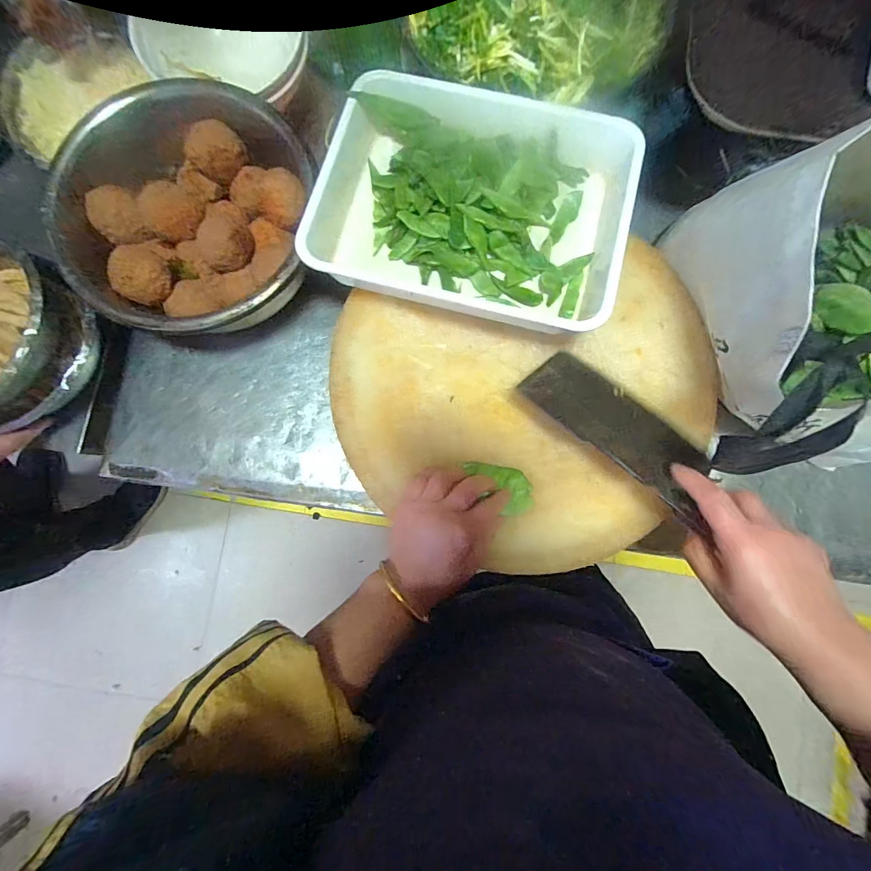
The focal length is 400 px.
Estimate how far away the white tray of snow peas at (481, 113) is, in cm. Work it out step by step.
Opposite edges: (319, 169), (628, 238)
True span ~ 33.7 cm
Apparent span = sqrt((628 - 319)**2 + (238 - 169)**2) = 317 px
Depth = focal length * true span / apparent span = 400 * 33.7 / 317 = 42.5 cm
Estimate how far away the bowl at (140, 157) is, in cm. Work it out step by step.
Opposite edges: (45, 190), (311, 190)
True span ~ 30.2 cm
Apparent span = 311 - 45 = 266 px
Depth = focal length * true span / apparent span = 400 * 30.2 / 266 = 45.4 cm
